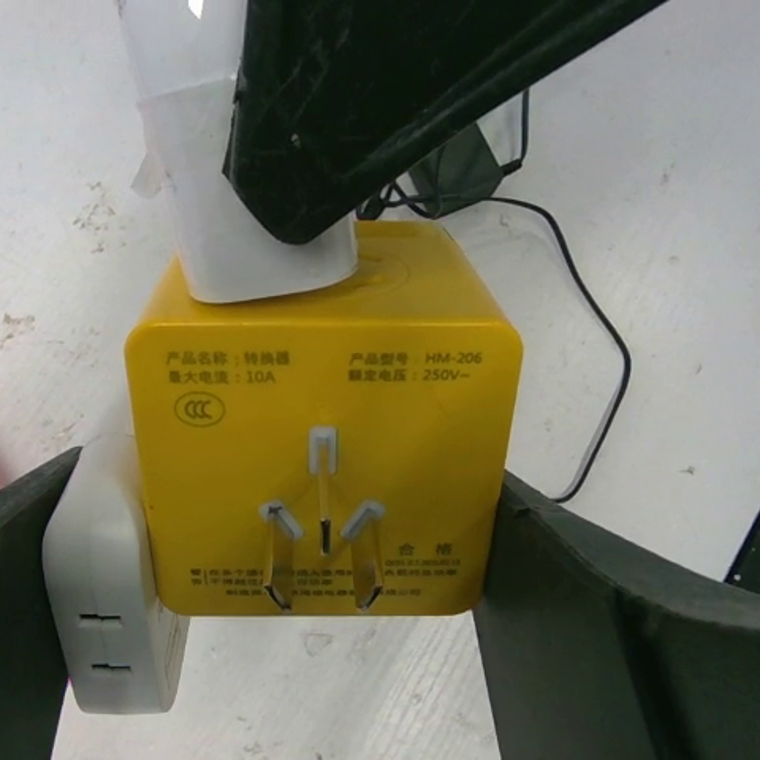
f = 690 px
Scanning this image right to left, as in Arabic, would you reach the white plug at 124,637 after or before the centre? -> After
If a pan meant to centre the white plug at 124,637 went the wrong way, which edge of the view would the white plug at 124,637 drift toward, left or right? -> Left
